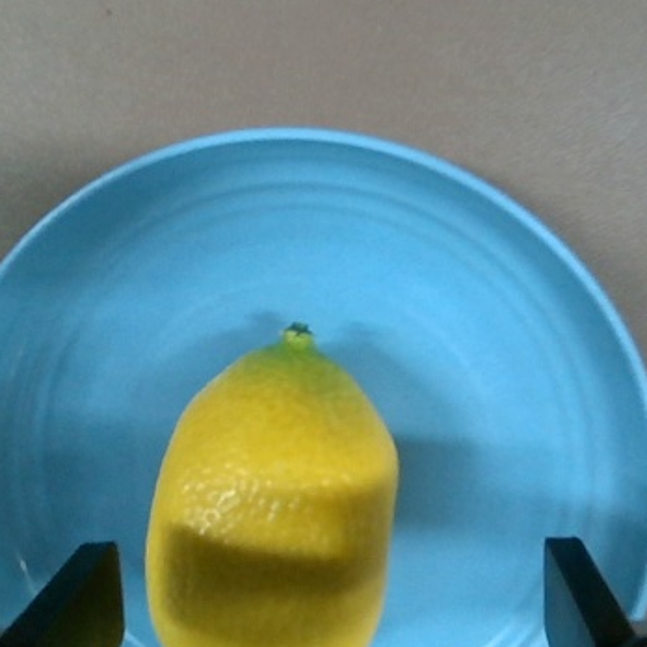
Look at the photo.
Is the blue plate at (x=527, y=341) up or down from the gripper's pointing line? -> up
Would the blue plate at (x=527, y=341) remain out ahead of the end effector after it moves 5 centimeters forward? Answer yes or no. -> no
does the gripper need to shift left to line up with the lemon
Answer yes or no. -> yes
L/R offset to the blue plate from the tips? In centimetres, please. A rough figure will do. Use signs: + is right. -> 5
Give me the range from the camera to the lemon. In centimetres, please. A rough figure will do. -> 15
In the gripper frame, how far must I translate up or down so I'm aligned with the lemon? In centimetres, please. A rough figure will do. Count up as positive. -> 1
